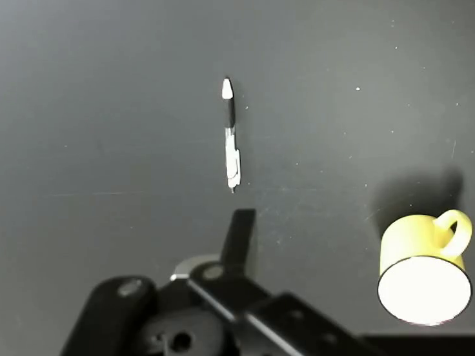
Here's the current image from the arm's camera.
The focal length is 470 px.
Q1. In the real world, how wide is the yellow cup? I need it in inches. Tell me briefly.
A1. Around 3.3 inches, I'd say.

